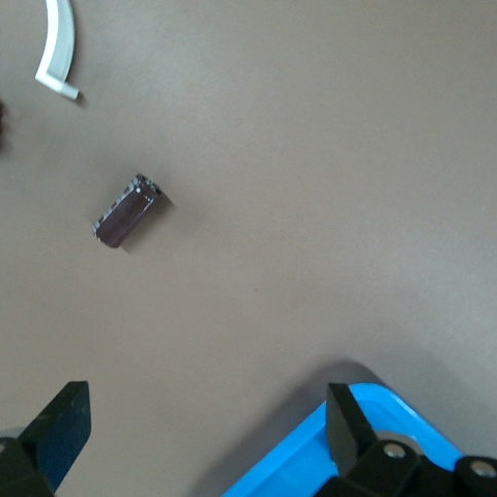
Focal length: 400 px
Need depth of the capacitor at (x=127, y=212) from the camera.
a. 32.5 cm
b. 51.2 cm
a. 32.5 cm
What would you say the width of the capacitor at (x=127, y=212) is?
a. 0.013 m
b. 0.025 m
b. 0.025 m
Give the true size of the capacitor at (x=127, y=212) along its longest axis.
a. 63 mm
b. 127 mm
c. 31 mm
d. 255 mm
a. 63 mm
